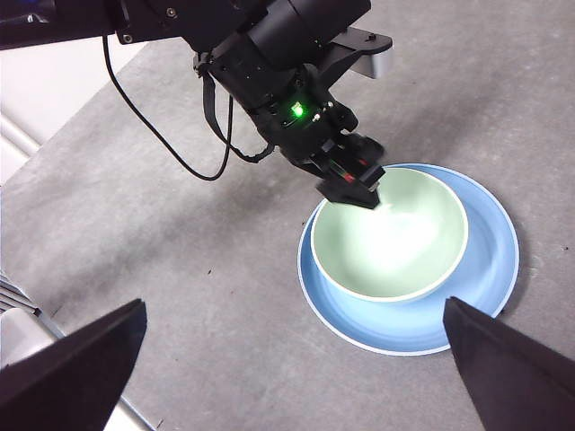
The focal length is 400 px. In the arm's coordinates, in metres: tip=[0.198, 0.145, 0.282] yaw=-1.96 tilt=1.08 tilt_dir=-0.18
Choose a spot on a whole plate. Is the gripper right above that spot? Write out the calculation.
Whole plate: at (490, 286)
Going straight down, the gripper lands: below the image
Error right in the image ~ 0.088 m
Error up in the image ~ 0.119 m
Image right, in the arm's axes = (cos(yaw), sin(yaw)) = (cos(-1.96), sin(-1.96)) = (-0.379, -0.925)
Image up, in the arm's axes = (-sin(yaw), cos(yaw)) = (0.925, -0.379)
Move = error right * image right + error up * image up = 0.088 * (-0.379, -0.925) + 0.119 * (0.925, -0.379) = (0.077, -0.127) m
Goal = tip + move = (0.198, 0.145) + (0.077, -0.127) = (0.275, 0.018) m
Distance to move = sqrt(0.077**2 + (-0.127)**2) = 0.149 m
Lined up (within 0.02 m)? 0.149 >= 0.02, so no
